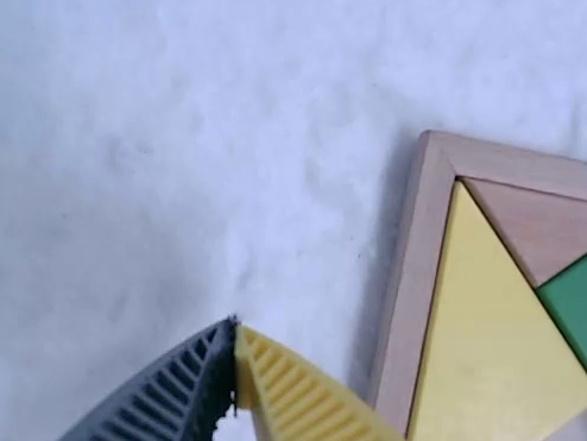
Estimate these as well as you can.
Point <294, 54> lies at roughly 131 mm from the camera.
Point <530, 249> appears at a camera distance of 132 mm.
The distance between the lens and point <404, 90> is 135 mm.
